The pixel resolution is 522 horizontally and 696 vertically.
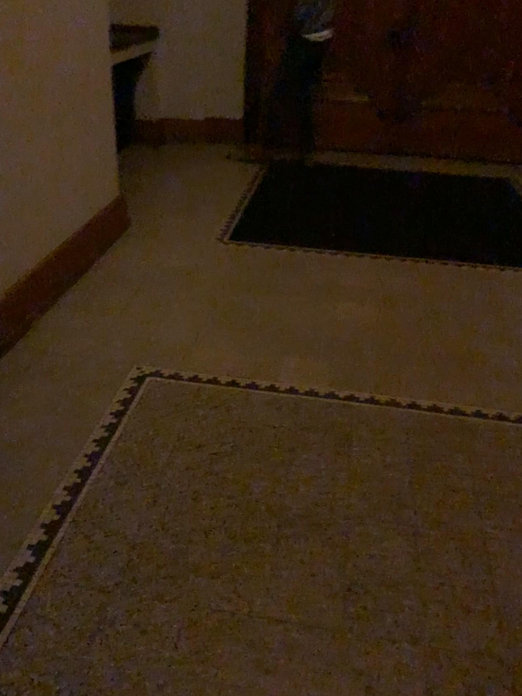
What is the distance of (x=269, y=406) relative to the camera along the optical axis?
8.09 feet

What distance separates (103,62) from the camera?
3.54 m

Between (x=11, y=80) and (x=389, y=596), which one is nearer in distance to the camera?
(x=389, y=596)

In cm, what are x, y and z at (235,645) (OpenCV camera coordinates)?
(-6, 72, 158)

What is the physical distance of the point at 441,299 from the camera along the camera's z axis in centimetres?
338

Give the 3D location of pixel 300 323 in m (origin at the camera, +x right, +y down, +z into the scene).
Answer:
(0.19, -0.12, 3.07)

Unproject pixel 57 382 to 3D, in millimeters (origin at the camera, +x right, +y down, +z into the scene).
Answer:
(-794, 133, 2524)

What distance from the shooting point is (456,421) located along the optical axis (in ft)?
8.01

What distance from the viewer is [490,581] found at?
5.94 ft

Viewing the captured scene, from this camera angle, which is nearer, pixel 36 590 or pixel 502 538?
pixel 36 590

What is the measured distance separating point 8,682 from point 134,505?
2.01 ft

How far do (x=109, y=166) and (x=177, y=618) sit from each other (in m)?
2.85

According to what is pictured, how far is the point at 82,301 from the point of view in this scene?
3.12m

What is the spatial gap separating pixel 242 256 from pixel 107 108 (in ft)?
3.70

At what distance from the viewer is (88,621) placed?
161cm

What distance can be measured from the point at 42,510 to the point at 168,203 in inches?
116

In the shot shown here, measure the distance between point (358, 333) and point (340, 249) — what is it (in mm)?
1035

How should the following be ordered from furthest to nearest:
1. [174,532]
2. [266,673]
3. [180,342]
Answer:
[180,342] → [174,532] → [266,673]

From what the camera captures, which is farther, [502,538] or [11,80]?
[11,80]

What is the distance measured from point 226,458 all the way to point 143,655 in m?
0.76

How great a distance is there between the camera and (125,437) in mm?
2259

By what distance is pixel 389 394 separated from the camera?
2.58 m

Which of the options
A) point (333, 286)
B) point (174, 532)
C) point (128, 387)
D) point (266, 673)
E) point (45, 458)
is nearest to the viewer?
point (266, 673)
